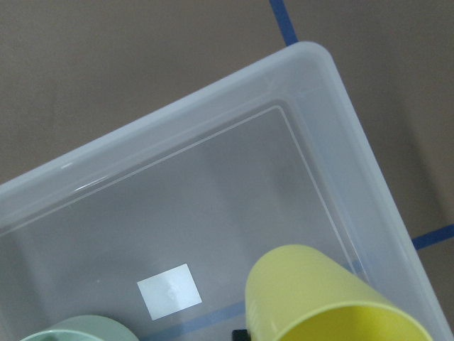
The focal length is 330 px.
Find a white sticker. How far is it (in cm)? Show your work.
Pixel: (169, 291)
Opposite edges: (145, 301), (193, 282)
Span in the image = √((193 - 145)² + (301 - 282)²) = 52 px
Actual span ≈ 4.4 cm
Depth = focal length · actual span / span in the image = 330 · 4.4 / 52 = 27.9 cm
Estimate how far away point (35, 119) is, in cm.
26.8
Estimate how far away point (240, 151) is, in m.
0.26
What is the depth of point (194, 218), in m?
0.27
